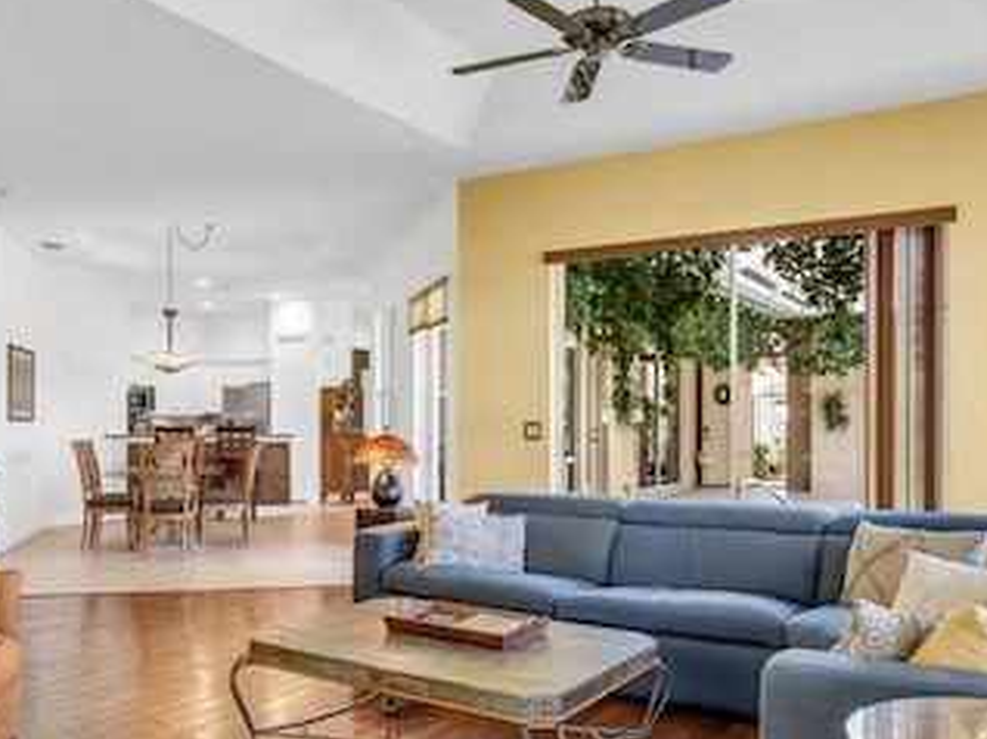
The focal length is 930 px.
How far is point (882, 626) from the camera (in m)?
2.518
